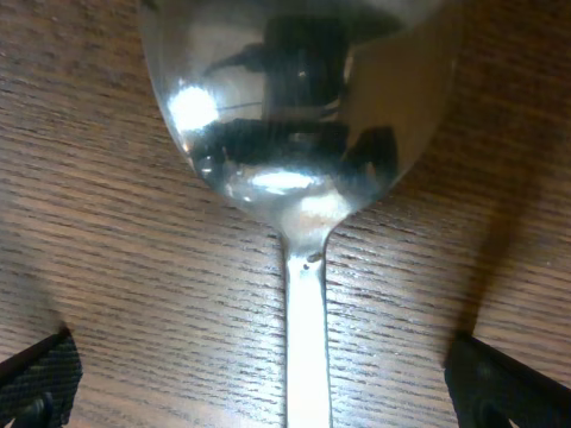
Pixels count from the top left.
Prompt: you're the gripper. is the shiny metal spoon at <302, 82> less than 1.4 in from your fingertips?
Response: no

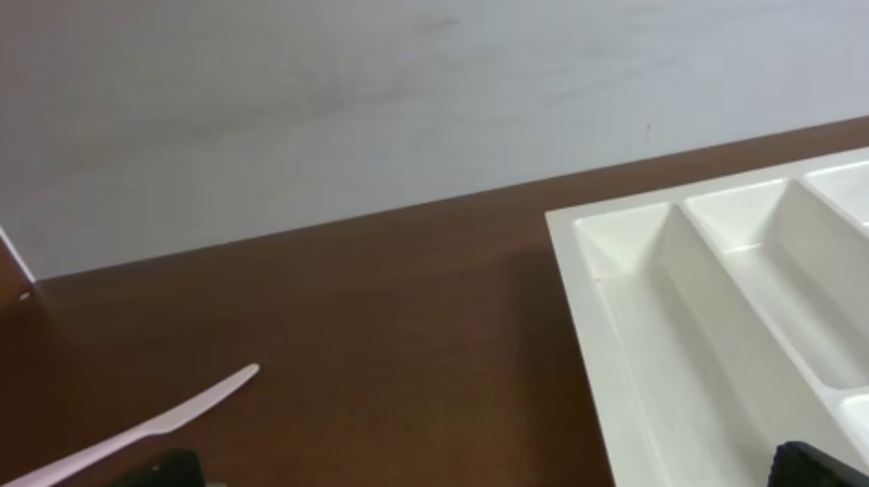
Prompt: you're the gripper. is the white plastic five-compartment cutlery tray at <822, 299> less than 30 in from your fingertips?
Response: yes

